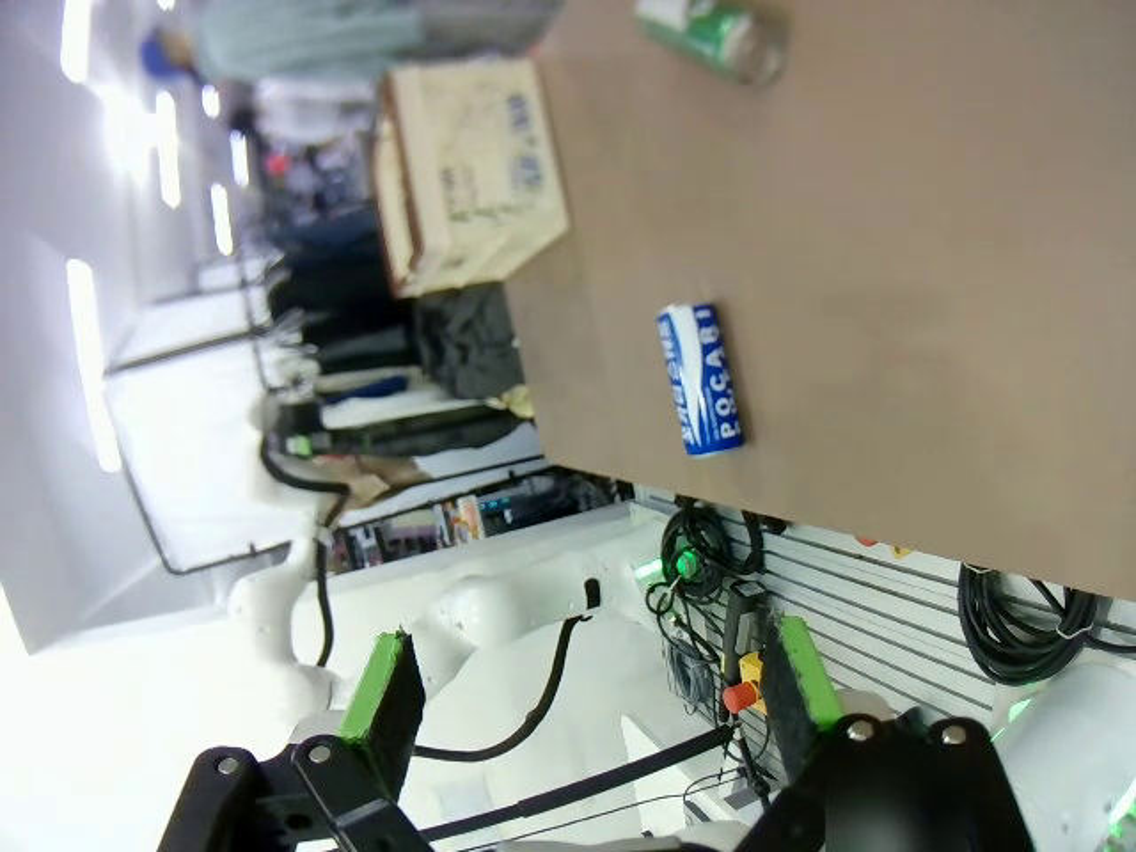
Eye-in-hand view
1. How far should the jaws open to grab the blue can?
5.3 centimeters.
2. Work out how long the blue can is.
12.8 centimeters.
